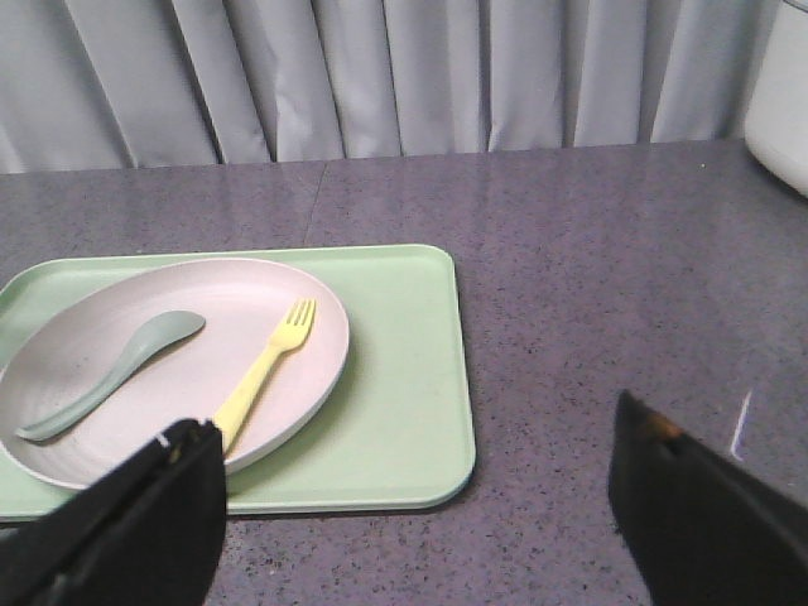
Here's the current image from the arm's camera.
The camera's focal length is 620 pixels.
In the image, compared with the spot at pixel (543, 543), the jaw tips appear higher.
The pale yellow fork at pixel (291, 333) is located 35 centimetres from the end effector's fingertips.
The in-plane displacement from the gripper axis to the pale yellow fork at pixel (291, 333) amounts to 8 centimetres left and 12 centimetres down.
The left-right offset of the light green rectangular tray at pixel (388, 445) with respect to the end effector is 1 centimetre left.
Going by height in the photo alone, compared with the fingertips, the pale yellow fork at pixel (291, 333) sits higher.
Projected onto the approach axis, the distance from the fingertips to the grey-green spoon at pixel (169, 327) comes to 32 centimetres.
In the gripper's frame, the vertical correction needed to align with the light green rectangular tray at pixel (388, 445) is 15 centimetres down.
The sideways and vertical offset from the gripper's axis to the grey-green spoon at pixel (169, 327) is 17 centimetres left and 12 centimetres down.
